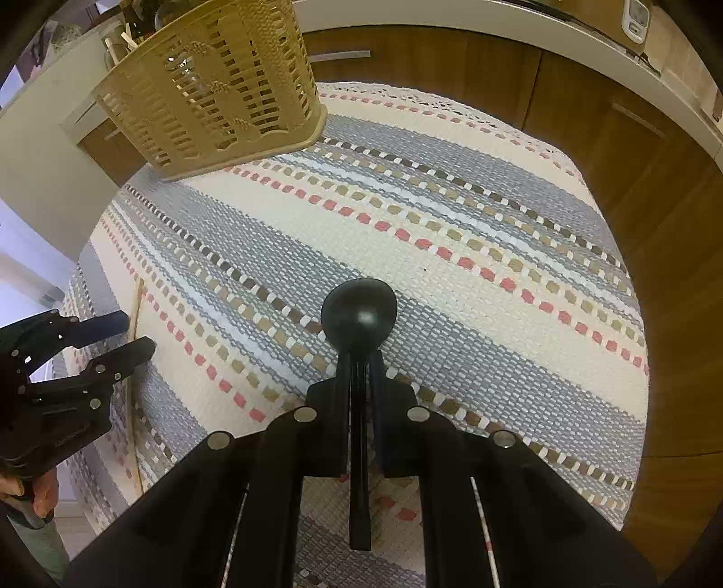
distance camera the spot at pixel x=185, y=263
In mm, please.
The depth is 174 mm.
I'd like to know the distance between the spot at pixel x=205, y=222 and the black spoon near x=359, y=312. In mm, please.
Around 148 mm.
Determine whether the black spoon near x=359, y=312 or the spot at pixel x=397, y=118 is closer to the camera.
The black spoon near x=359, y=312 is closer to the camera.
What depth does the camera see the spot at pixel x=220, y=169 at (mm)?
About 210 mm.
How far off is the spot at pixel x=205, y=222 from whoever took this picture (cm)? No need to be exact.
Close to 19 cm.
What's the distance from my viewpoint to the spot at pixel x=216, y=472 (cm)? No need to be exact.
It's roughly 5 cm from the lens.
